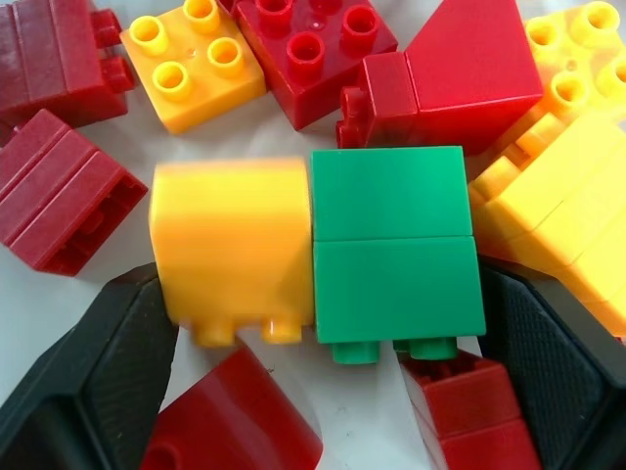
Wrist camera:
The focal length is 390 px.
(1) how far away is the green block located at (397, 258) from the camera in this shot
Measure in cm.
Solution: approx. 7.8 cm
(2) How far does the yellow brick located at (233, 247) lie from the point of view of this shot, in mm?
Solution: approx. 78 mm
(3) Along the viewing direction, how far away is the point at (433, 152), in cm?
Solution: approx. 8.1 cm
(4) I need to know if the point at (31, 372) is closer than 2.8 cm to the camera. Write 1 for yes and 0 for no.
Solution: 0
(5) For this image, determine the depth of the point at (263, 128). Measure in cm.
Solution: approx. 11.3 cm
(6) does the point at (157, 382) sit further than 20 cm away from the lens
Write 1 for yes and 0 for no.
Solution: 0
